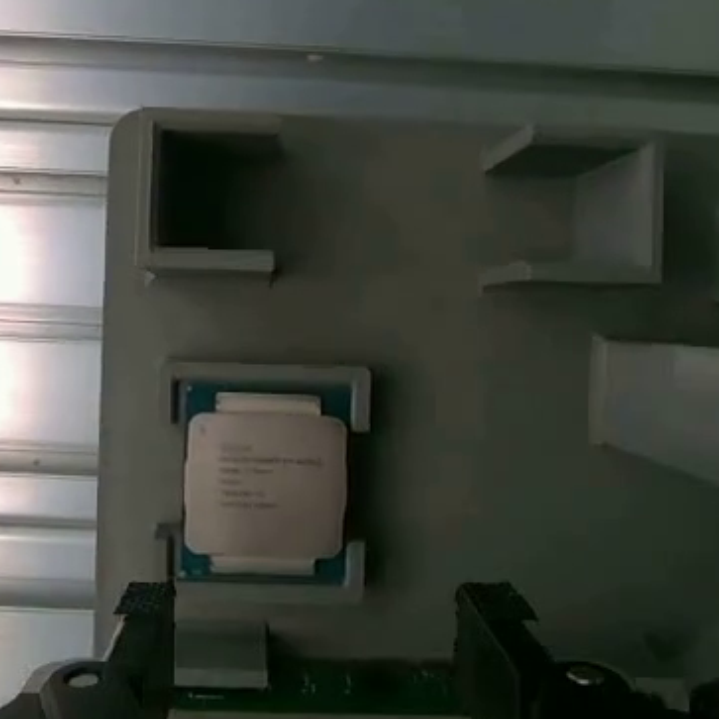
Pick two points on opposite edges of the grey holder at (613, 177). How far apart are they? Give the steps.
Real size: about 3.6 cm
Edge pixels: (571, 135), (571, 282)
Size in pixels = 282 - 135 = 147 px
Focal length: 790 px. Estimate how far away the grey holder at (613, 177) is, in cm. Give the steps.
Distance from the camera = focal length * real size / size in pixels = 790 * 3.6 / 147 = 19.3 cm
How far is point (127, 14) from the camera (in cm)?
22.8
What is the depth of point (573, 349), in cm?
22.6
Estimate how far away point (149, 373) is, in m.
0.22
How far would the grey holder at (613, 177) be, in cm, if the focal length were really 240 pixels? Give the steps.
Distance from the camera = focal length * real size / size in pixels = 240 * 3.6 / 147 = 5.9 cm
